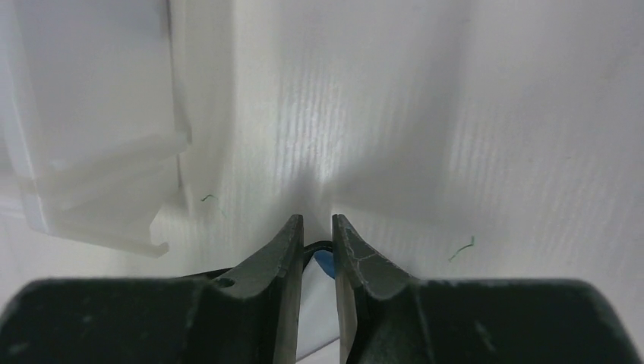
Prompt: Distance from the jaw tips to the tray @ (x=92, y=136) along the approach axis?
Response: 0.3 inches.

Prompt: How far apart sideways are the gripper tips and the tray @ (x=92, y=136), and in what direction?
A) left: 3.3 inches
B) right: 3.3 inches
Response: A

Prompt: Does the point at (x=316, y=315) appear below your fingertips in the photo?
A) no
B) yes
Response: B

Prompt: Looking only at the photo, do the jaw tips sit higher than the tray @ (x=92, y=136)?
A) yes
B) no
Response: B

